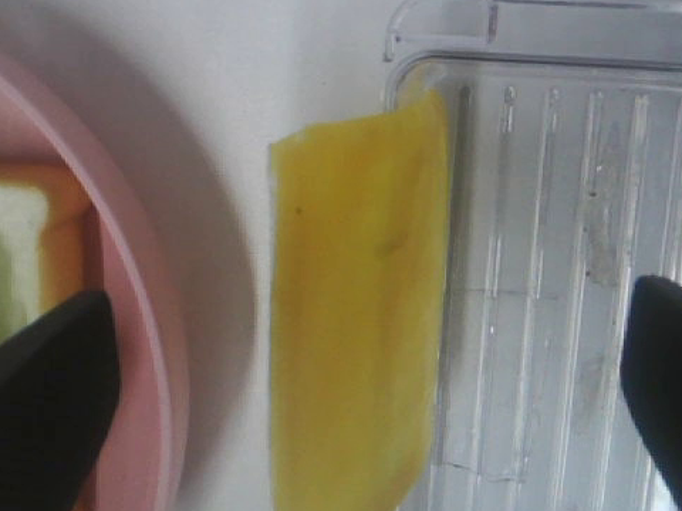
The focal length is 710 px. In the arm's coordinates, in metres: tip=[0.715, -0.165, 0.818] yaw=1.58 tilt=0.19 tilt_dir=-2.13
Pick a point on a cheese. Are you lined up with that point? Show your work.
Cheese: at (357, 307)
Going straight down, the gripper lands at: (372, 303)
Gap right in the picture ≈ -0.002 m
Gap up in the picture ≈ 0.000 m
Picture right, in the arm's axes = (cos(yaw), sin(yaw)) = (cos(1.58), sin(1.58)) = (-0.009, 1.000)
Picture up, in the arm's axes = (-sin(yaw), cos(yaw)) = (-1.000, -0.009)
Move = gap right × picture right + gap up × picture up = -0.002 × (-0.009, 1.000) + 0.000 × (-1.000, -0.009) = (0.000, -0.002) m
New position = tip + move = (0.715, -0.165) + (0.000, -0.002) = (0.715, -0.167) m
Length of the move = √(0.000² + (-0.002)²) = 0.002 m
Lined up (within 0.02 m)? 0.002 < 0.02, so yes
